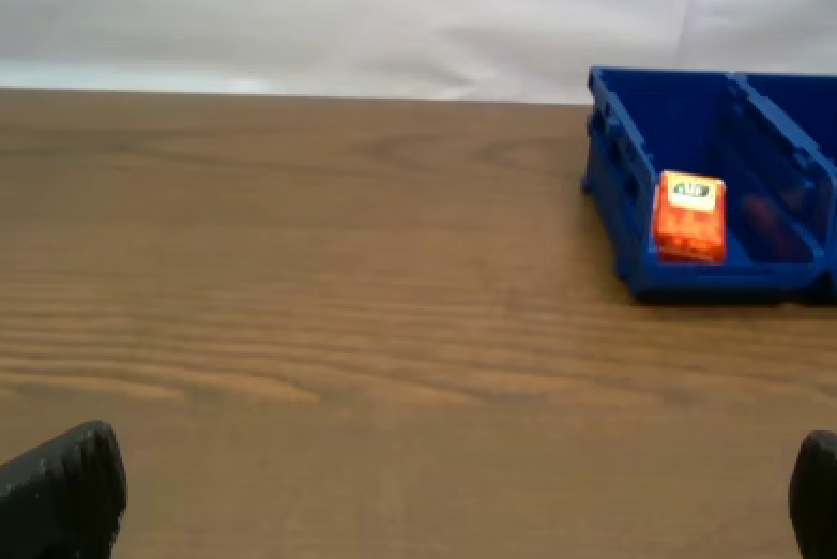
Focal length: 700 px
The forward distance from the fingertips along the gripper's axis to the orange candy at [688, 195] is 29.8 cm.
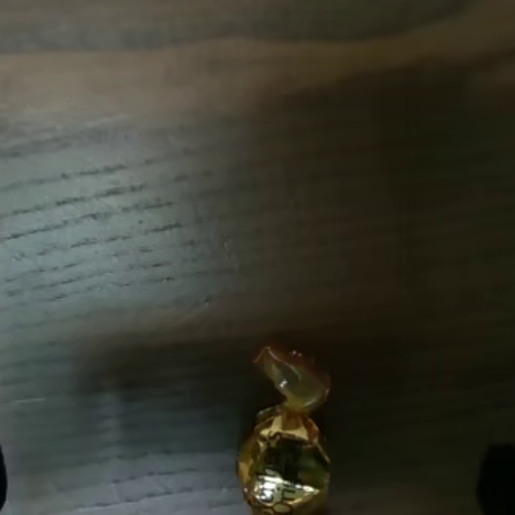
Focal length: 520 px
The forward distance from the fingertips along the gripper's axis to the gold-wrapped candy at [283, 454] is 0.9 cm.
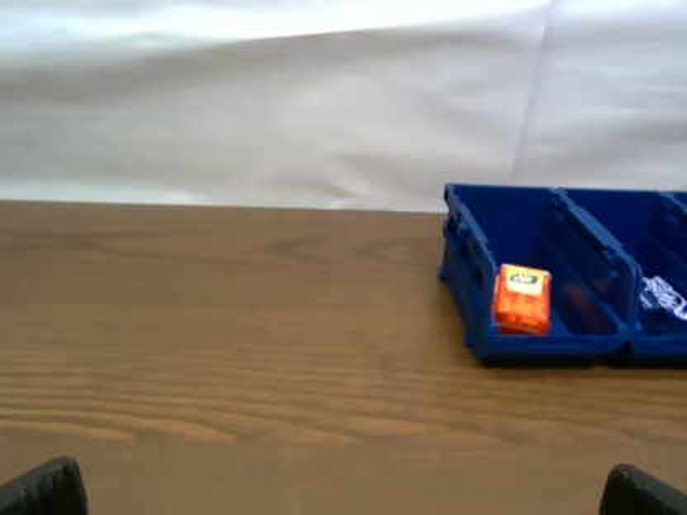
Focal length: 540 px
The forward distance from the fingertips along the gripper's axis to the orange candy at [521, 286] is 29.4 cm.
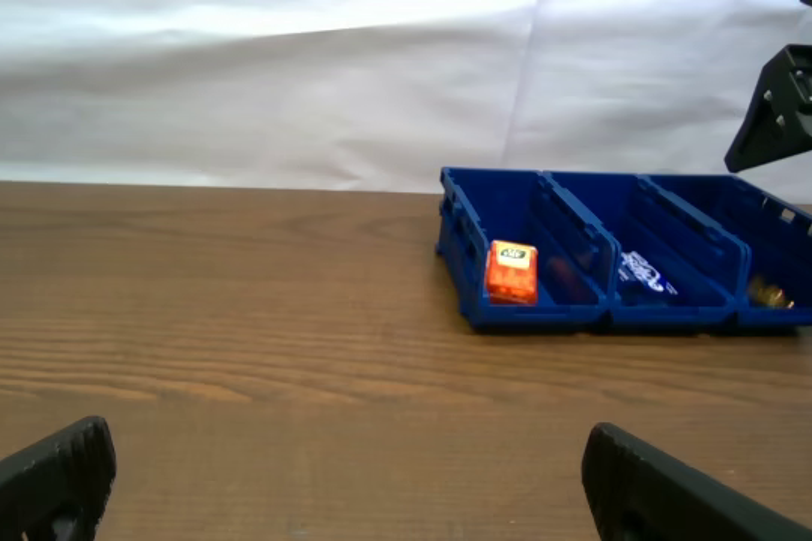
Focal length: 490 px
The forward distance from the fingertips along the gripper's axis to the orange candy at [510, 263] is 29.1 cm.
